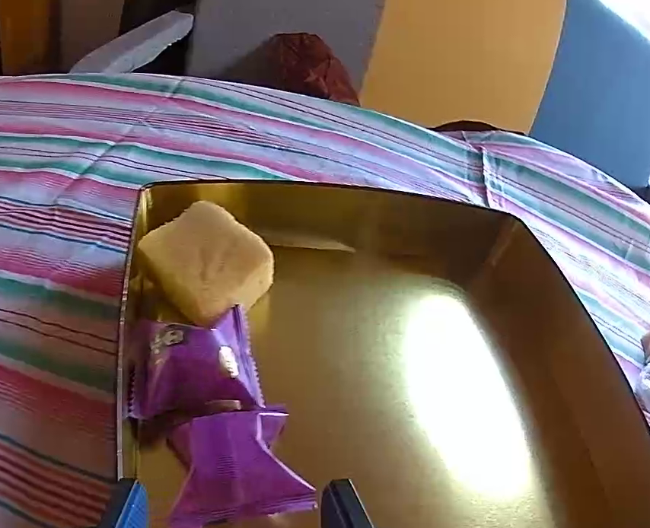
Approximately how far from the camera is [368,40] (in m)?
0.902

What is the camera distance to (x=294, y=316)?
10.75 inches

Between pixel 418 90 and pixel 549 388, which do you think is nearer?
pixel 549 388

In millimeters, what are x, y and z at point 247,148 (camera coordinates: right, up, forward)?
(-66, 106, 415)

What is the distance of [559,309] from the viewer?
29.5 cm

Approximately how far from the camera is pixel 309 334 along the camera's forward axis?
0.872 feet

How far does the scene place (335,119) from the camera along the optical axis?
19.59 inches

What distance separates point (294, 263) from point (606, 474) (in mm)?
246

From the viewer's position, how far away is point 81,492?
0.163 meters

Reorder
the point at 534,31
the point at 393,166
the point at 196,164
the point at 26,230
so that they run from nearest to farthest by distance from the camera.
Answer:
1. the point at 26,230
2. the point at 196,164
3. the point at 393,166
4. the point at 534,31

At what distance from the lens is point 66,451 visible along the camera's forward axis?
17.5cm

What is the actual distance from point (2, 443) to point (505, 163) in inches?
21.58

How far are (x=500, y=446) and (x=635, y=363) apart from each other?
0.740 feet

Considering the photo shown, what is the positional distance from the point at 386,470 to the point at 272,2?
938 millimetres

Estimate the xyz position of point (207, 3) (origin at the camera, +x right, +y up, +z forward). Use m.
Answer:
(-0.215, 0.575, 0.878)

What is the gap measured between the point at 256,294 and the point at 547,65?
95.6 cm

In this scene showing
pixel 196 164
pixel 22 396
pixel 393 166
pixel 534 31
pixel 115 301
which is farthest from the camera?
pixel 534 31

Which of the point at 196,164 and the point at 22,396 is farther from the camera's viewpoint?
the point at 196,164

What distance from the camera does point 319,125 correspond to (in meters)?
0.483

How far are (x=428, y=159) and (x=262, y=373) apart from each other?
34.4 centimetres

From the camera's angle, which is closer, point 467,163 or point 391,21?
point 467,163

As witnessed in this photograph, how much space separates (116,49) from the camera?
0.639 meters

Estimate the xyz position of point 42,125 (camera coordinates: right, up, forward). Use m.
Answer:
(-0.266, 0.152, 0.389)
